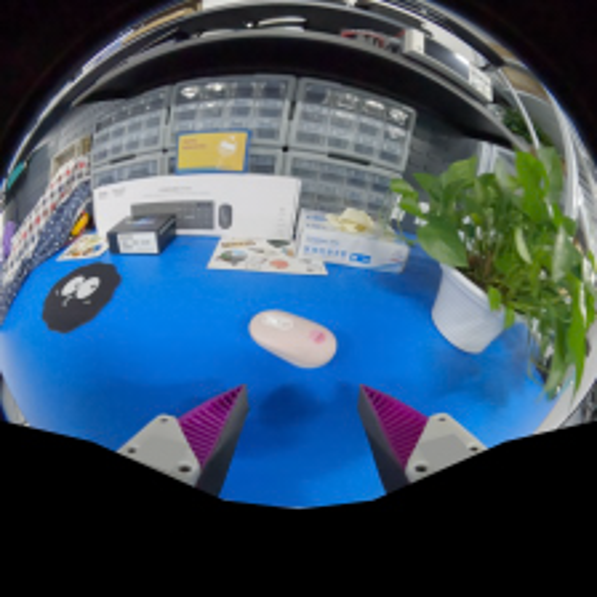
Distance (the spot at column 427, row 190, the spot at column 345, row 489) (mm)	414
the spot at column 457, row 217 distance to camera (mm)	256
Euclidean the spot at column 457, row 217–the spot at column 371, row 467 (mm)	323
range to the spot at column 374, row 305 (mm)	363
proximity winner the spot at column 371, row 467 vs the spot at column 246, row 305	spot at column 371, row 467
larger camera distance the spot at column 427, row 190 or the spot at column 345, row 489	spot at column 427, row 190
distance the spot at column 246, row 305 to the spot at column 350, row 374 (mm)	167
